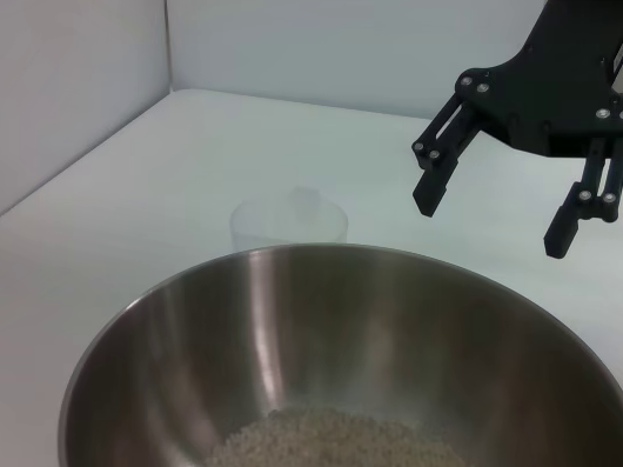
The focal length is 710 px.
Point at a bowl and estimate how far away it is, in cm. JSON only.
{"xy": [381, 333], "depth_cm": 38.9}
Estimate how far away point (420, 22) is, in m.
0.736
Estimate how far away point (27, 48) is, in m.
0.574
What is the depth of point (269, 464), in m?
0.361
